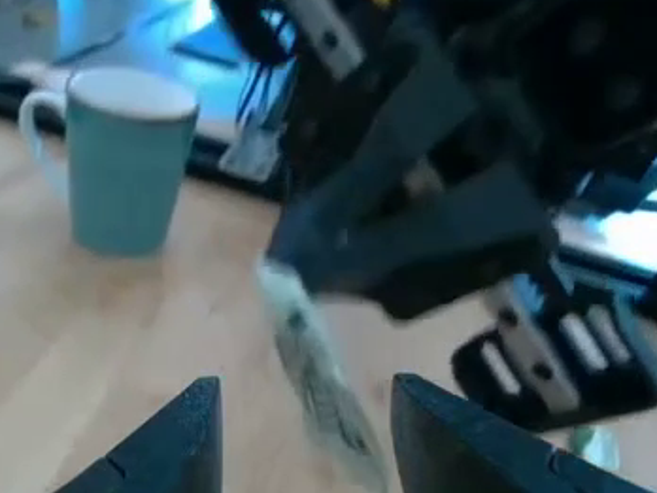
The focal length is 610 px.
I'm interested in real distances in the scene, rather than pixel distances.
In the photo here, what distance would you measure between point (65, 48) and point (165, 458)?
3.879 meters

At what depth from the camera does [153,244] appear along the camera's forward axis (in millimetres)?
472

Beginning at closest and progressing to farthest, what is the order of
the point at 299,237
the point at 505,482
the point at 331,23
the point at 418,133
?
the point at 505,482
the point at 299,237
the point at 418,133
the point at 331,23

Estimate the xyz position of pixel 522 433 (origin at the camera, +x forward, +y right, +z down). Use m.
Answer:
(0.083, 0.025, 0.025)

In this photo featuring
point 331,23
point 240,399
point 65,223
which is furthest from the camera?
point 65,223

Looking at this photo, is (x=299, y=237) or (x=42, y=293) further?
(x=42, y=293)

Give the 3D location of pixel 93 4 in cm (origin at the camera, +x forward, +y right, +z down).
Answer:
(436.7, -171.5, -175.9)

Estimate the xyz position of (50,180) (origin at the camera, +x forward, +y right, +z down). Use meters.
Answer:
(0.526, -0.250, -0.060)

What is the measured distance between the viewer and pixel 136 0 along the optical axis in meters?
4.748

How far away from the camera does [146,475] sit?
0.215ft

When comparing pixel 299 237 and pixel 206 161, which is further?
pixel 206 161

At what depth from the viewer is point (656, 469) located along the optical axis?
0.430 metres

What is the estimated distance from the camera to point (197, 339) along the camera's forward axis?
1.327 feet

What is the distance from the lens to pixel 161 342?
392mm

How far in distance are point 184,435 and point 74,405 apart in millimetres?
286

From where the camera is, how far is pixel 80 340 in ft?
1.219

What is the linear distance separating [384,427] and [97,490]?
343 millimetres

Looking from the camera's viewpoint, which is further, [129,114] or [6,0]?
[6,0]

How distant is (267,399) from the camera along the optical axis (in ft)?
1.237

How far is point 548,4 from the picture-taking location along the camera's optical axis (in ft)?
0.603

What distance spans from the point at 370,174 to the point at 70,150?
1.117 ft

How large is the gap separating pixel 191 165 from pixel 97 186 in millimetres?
179

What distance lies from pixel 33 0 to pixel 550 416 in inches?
187.81
